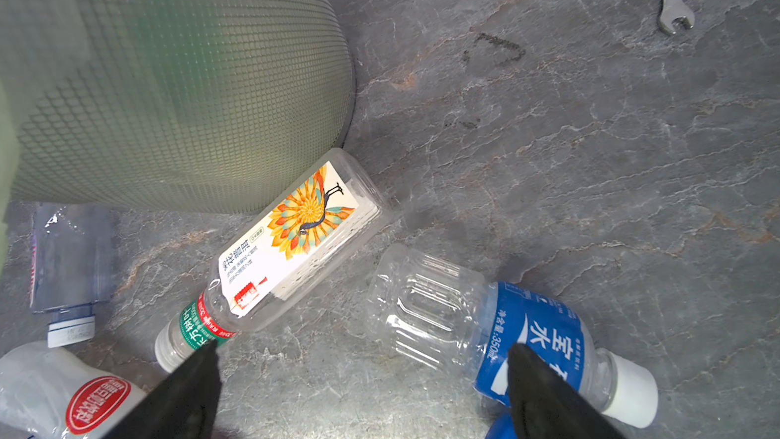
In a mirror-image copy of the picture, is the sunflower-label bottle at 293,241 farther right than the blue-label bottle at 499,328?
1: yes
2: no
1
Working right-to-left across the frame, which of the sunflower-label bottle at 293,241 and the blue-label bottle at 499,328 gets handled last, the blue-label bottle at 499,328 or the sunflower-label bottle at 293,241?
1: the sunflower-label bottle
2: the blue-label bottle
1
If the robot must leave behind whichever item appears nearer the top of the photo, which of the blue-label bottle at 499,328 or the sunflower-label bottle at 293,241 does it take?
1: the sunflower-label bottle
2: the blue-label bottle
2
